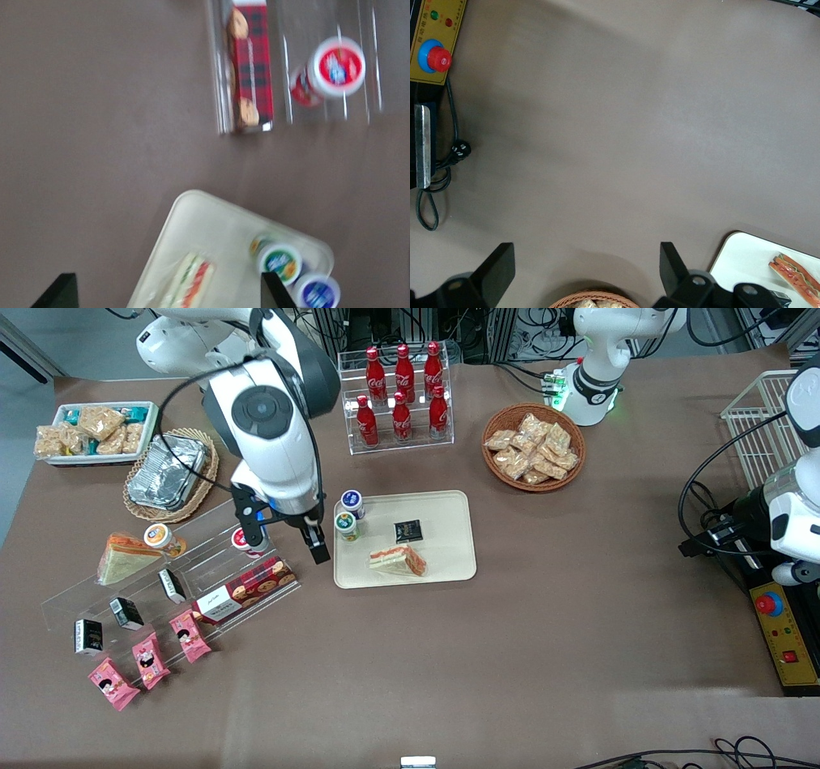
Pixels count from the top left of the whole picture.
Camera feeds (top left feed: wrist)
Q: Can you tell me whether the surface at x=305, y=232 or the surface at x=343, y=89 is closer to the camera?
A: The surface at x=343, y=89
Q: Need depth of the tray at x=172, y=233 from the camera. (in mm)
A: 481 millimetres
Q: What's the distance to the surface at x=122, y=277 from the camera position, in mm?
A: 478 millimetres
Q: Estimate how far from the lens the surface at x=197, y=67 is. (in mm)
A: 492 millimetres
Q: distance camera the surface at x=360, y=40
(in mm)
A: 505 millimetres
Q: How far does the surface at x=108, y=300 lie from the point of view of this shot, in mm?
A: 476 millimetres
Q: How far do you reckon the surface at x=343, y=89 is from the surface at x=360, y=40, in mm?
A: 236 millimetres
